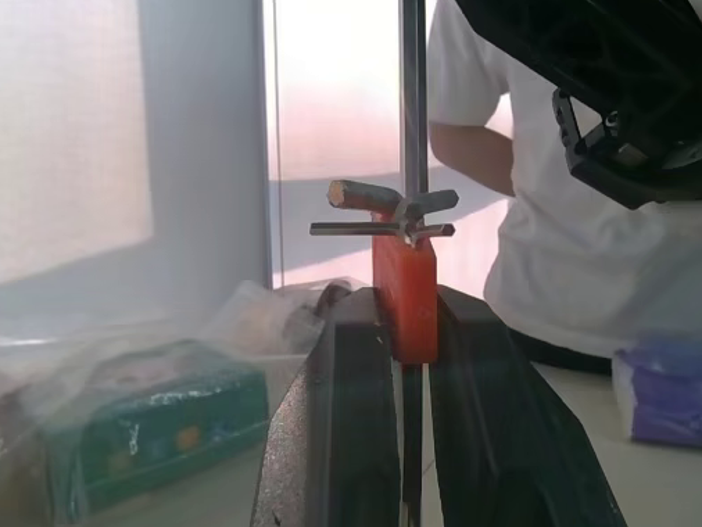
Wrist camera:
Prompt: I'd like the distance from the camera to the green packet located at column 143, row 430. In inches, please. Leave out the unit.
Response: 16.1

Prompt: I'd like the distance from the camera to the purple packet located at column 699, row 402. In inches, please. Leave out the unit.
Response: 19.8

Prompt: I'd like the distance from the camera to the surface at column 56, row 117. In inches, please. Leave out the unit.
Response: 29.4

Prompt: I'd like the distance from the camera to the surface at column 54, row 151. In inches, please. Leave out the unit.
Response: 29.6

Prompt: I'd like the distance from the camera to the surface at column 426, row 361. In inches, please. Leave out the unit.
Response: 3.3

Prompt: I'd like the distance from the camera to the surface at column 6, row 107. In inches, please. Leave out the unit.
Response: 27.2

